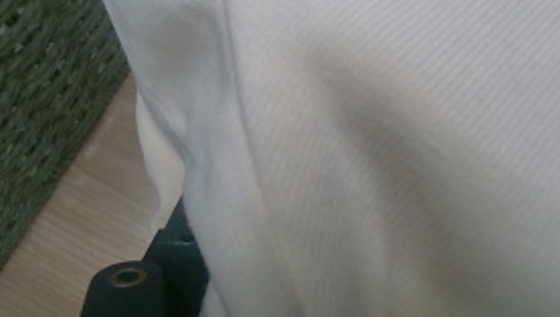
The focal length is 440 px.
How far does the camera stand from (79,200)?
18.7 centimetres

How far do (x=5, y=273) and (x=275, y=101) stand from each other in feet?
0.551

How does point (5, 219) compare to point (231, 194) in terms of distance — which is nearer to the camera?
point (231, 194)

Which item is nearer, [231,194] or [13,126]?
[231,194]

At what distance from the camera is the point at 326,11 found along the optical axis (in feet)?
0.196

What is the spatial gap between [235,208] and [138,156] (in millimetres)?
148

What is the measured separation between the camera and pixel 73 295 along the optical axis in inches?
6.78

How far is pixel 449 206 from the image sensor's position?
5.6cm

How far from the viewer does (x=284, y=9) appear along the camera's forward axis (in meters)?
0.061

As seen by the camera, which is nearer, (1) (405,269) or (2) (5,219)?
(1) (405,269)

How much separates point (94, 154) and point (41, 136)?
0.032m

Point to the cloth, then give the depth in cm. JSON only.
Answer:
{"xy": [411, 164], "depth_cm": 5.7}

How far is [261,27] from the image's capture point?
0.061 metres

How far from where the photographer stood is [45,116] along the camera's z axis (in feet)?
0.528

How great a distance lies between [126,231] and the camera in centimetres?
18.3

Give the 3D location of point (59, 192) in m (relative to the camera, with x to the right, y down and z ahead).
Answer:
(-0.095, 0.015, 0.188)

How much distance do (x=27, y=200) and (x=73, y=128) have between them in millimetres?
34

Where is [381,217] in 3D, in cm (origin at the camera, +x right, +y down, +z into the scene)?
(1.4, 0.8, 5.9)
